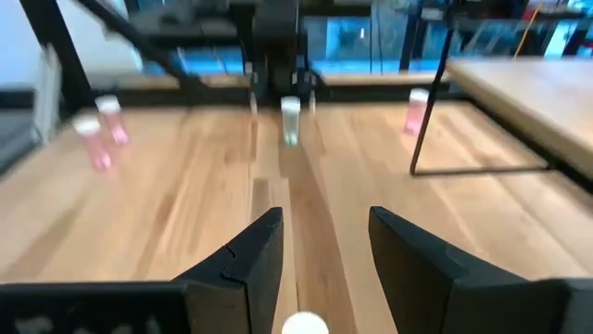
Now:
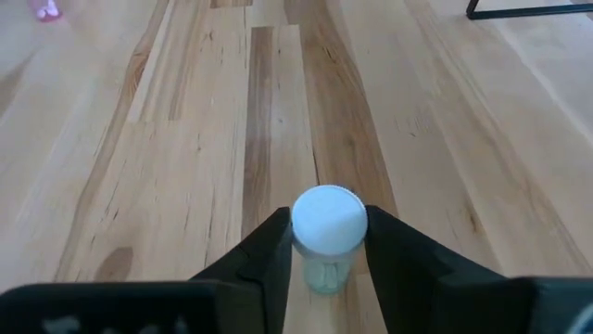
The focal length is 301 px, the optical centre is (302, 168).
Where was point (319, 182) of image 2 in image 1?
[299, 305]
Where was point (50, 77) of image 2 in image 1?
[100, 214]
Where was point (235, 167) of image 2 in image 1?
hidden
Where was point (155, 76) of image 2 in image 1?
[180, 216]
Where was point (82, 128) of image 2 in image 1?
[121, 257]
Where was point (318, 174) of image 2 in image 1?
[299, 299]
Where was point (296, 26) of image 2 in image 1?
[287, 179]
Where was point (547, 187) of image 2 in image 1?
hidden
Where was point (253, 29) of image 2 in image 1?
[254, 179]
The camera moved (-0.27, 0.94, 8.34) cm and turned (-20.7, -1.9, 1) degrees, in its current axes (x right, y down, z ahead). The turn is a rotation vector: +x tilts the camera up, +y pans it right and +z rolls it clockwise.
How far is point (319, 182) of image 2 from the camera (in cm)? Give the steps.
In image 1: (299, 305)
Lens distortion: small
With the camera's turn undone = (299, 305) rotated by (20.7, 1.9, -1) degrees = (310, 188)
Disparity in x = 310 − 319 = -9 px, too small to triangulate
Depth ≈ 17.9 cm
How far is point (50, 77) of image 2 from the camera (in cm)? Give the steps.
In image 1: (100, 214)
Lens distortion: small
With the camera's turn undone = (100, 214) rotated by (20.7, 1.9, -1) degrees = (112, 108)
Disparity in x = 112 − 50 = 62 px
Pixels from centre = 112 − 302 = -190 px
Depth = (focal length × move right − pixels from centre × move ahead) ÷ disparity = (301 × (-0.27) − (-190) × 8.34) ÷ 62 = (-81.27 − (-1584.6)) ÷ 62 = 1503.33 ÷ 62 = 24.2 cm
